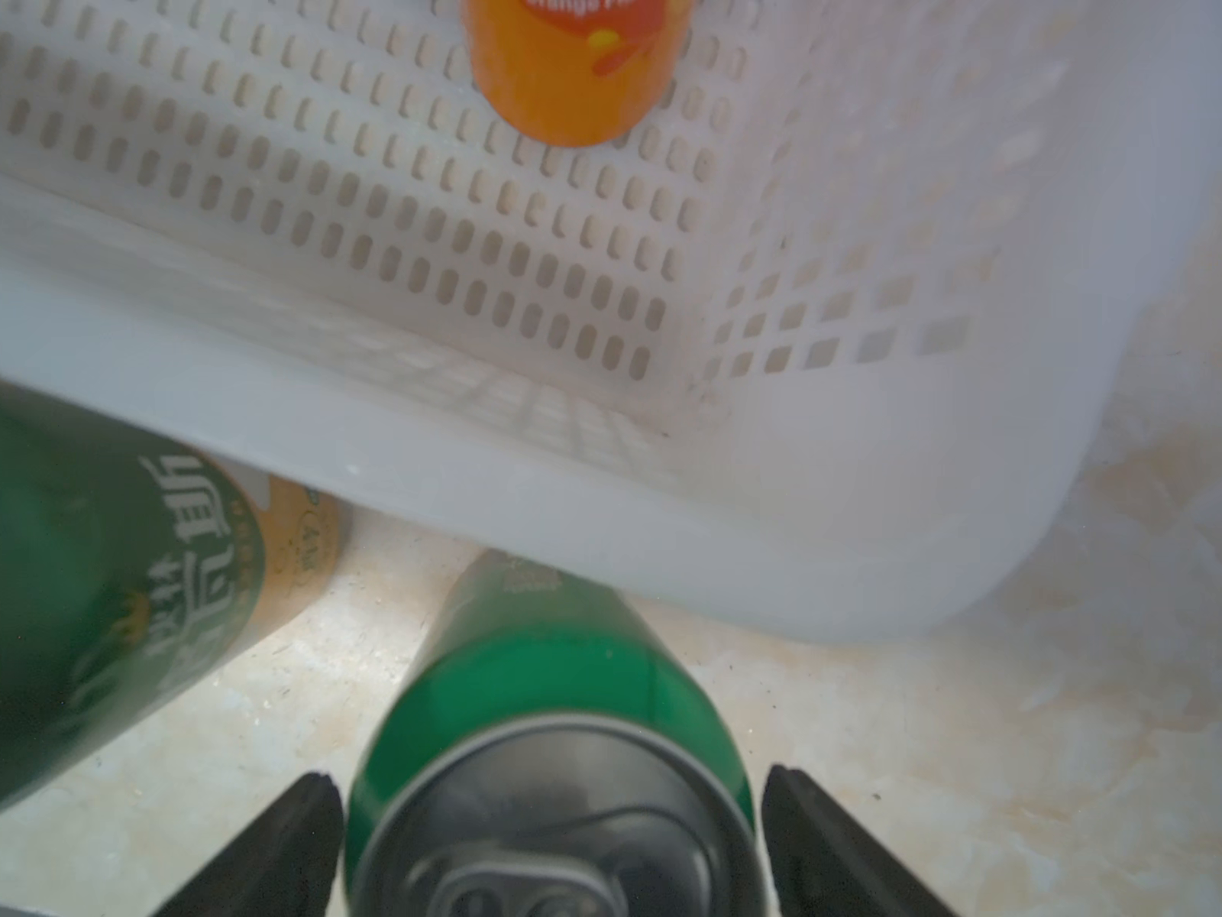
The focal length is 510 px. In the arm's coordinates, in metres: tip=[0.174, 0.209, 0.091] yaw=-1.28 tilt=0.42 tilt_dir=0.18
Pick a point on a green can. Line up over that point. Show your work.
Green can: at (544, 675)
Going straight down, the gripper lands at: (558, 773)
Gap right in the image ≈ -0.003 m
Gap up in the image ≈ 0.026 m
Image right, in the arm's axes = (cos(yaw), sin(yaw)) = (cos(-1.28), sin(-1.28)) = (0.287, -0.958)
Image up, in the arm's axes = (-sin(yaw), cos(yaw)) = (0.958, 0.287)
Move = gap right × image right + gap up × image up = -0.003 × (0.287, -0.958) + 0.026 × (0.958, 0.287) = (0.024, 0.010) m
Goal = tip + move = (0.174, 0.209) + (0.024, 0.010) = (0.198, 0.219) m
Length of the move = √(0.024² + 0.010²) = 0.026 m
Lined up before moving (within 0.02 m)? 0.026 ≥ 0.02, so no
